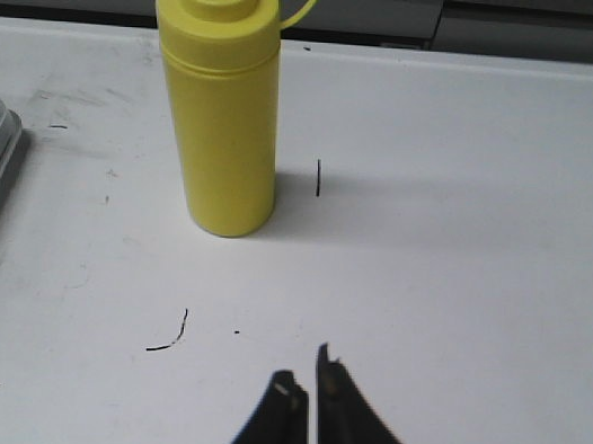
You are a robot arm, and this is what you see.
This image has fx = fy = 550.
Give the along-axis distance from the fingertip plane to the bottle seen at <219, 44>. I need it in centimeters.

18.5

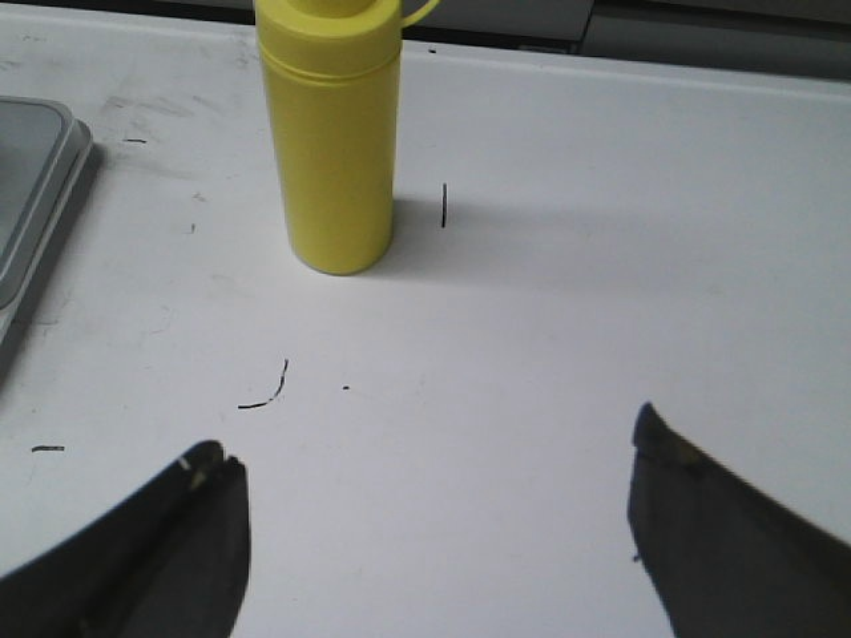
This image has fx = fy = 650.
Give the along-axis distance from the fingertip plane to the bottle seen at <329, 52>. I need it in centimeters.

18.4

